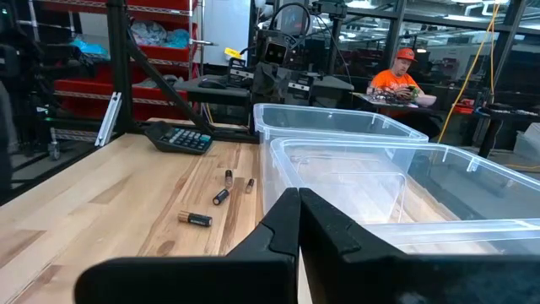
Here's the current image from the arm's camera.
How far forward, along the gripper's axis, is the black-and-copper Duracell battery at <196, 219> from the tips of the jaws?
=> ~24.4 cm
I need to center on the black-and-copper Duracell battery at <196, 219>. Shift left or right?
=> left
